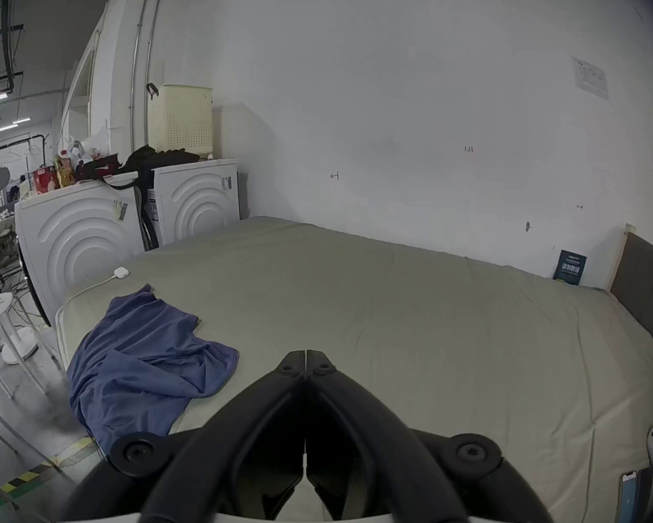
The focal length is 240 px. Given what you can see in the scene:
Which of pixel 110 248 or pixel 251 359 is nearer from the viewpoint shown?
pixel 251 359

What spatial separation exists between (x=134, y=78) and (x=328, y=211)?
187.6 centimetres

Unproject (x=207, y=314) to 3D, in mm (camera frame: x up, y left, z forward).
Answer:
(-134, 288, 539)

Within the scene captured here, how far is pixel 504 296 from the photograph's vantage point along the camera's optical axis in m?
0.670

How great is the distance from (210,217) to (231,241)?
404 millimetres

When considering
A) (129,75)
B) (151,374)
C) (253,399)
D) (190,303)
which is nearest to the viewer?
(253,399)

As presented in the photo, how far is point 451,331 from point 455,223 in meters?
0.680

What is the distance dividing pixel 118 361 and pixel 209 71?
2.011 metres

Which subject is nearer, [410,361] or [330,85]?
[410,361]

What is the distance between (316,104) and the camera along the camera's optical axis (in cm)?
112.7

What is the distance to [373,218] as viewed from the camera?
1217mm

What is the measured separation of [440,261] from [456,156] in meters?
0.483

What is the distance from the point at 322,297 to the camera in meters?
0.648

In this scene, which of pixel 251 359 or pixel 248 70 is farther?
pixel 248 70

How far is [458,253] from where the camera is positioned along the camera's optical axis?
1069 millimetres

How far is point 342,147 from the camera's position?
1.160m

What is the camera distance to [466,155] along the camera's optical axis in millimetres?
905

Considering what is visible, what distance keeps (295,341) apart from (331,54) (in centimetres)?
135.5

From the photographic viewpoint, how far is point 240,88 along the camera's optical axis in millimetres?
1288

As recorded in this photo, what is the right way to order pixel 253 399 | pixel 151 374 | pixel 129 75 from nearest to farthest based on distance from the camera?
pixel 253 399, pixel 151 374, pixel 129 75

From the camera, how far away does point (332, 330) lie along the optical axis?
530mm

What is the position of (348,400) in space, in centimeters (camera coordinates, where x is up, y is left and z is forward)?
(-4.7, -0.8, 7.4)

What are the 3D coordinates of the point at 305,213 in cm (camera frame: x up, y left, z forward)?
(28.3, 12.0, 139.9)
